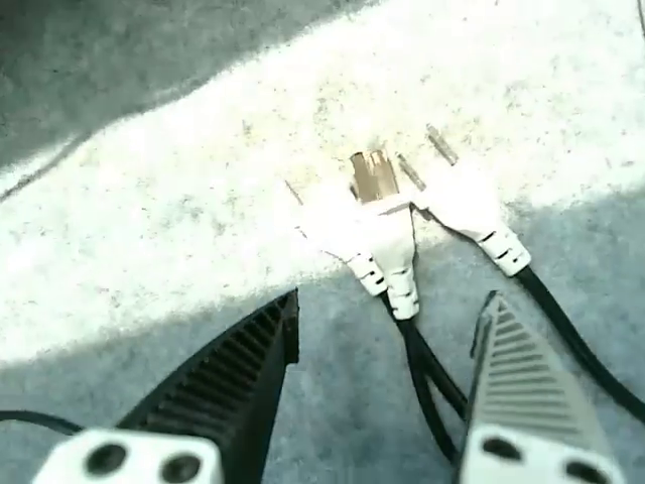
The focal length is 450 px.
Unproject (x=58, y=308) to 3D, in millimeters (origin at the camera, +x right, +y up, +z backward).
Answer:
(-104, -26, -181)

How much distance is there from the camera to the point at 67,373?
0.182 meters

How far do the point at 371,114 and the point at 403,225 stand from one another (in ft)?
0.128

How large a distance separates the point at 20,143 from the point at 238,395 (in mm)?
152

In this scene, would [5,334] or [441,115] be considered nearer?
[441,115]

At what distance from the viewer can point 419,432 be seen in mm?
157

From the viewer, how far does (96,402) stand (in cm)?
18.0

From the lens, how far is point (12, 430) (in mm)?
189

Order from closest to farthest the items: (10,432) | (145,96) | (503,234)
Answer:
(503,234)
(145,96)
(10,432)

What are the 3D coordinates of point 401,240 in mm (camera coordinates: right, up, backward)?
(27, 1, -153)

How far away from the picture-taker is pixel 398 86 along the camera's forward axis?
0.496 feet

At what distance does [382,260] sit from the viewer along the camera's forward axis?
155mm

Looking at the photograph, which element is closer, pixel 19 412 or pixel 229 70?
pixel 229 70

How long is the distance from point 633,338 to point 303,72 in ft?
0.450

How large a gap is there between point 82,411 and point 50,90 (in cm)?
12.6

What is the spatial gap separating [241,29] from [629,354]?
0.549ft

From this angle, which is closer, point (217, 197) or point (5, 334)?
point (217, 197)

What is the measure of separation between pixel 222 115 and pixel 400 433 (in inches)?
5.05

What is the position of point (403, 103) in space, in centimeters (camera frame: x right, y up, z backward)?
(2.7, 4.6, -15.1)

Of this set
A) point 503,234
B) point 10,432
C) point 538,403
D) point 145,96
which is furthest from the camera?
point 10,432

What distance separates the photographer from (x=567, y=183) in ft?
0.469

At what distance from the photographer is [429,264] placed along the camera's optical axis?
15.2 cm

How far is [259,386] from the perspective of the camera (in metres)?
0.095
